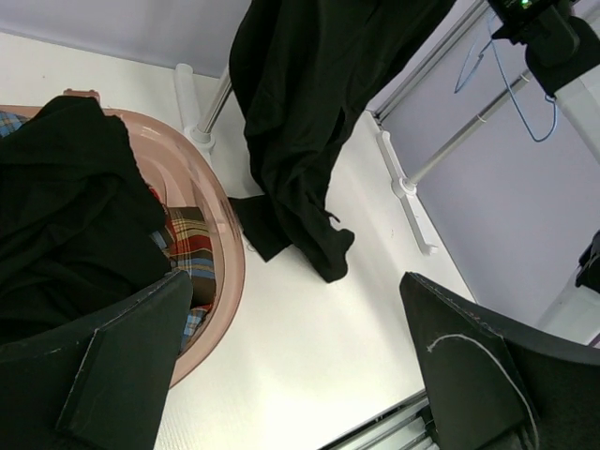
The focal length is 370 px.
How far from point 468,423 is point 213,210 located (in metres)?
0.42

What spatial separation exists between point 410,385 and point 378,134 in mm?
656

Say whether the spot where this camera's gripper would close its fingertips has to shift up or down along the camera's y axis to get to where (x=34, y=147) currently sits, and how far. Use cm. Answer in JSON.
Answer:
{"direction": "up", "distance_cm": 8.3}

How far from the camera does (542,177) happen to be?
799 millimetres

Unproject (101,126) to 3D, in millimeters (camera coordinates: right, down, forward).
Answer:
(-173, -89, 314)

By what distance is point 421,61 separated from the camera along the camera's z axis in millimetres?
996

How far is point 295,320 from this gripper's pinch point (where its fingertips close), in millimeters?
433

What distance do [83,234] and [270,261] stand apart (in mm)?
318

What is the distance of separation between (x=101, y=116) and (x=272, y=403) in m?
0.39

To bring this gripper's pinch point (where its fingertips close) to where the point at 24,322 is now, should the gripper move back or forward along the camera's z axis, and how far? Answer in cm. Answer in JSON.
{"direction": "forward", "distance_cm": 11.2}

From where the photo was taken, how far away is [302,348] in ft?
1.79

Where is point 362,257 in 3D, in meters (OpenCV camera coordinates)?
(0.120, 0.057, 0.720)

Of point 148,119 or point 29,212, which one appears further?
point 148,119

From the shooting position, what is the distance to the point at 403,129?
42.55 inches

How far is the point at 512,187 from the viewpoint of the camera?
2.789ft

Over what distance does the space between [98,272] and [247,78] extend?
292mm

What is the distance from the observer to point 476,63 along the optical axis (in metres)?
0.90

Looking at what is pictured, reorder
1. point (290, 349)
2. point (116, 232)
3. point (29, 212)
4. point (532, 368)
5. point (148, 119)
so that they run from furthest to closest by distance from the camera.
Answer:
point (290, 349) > point (148, 119) > point (116, 232) > point (29, 212) > point (532, 368)

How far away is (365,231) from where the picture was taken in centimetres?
76.8

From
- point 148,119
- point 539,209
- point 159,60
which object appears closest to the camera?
point 148,119

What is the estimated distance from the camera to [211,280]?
0.41m

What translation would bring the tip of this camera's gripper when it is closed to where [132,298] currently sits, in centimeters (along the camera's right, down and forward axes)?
(-4.8, 0.2, -4.1)

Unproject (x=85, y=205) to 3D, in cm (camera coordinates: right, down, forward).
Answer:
(-18.8, -2.0, 31.5)

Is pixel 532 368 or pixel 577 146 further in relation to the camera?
pixel 577 146

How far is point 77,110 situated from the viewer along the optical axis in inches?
11.77

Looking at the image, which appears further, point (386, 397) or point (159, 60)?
point (159, 60)

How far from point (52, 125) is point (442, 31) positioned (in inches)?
36.97
